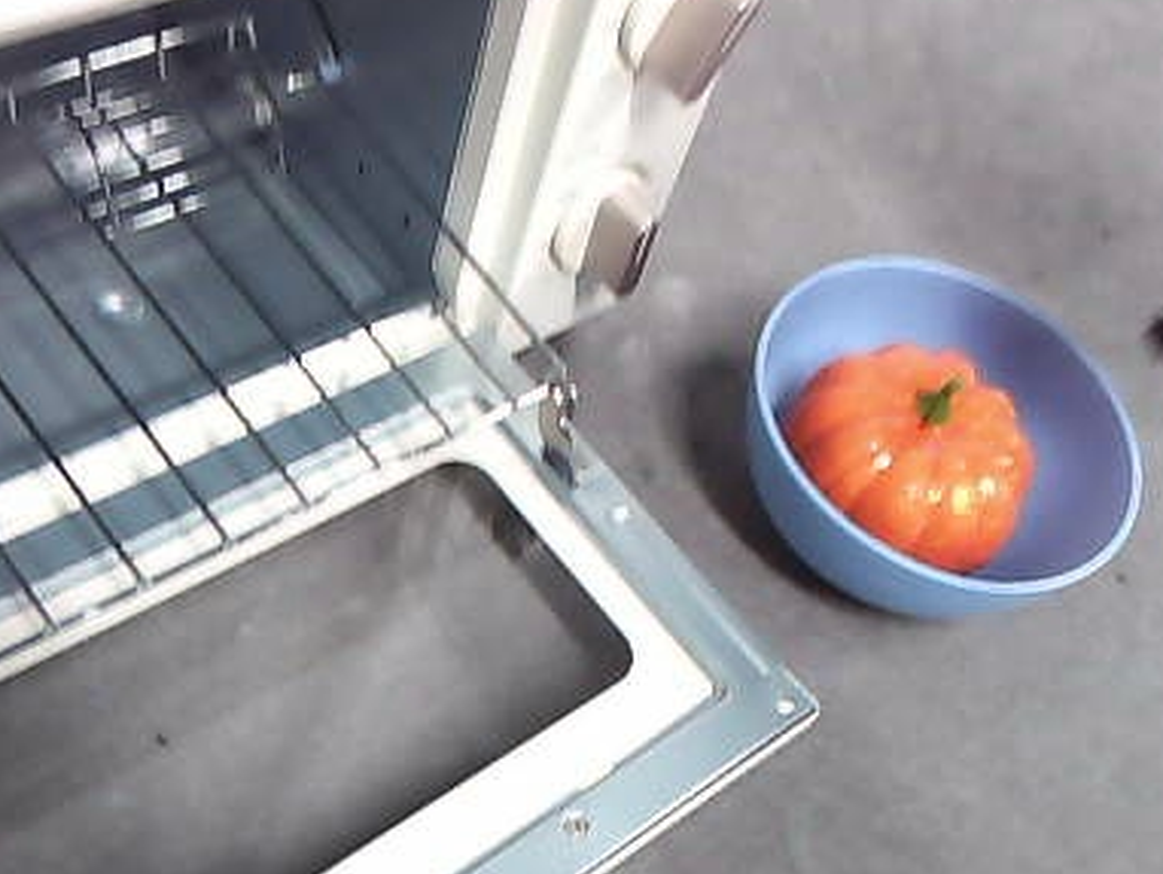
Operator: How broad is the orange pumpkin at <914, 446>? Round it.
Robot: 8 centimetres wide.
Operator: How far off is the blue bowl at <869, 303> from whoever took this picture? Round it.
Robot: Around 49 centimetres.
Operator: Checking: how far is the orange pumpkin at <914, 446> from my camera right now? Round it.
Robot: Maybe 44 centimetres.
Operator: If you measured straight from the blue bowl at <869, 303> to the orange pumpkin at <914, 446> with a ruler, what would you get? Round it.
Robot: Just about 8 centimetres.
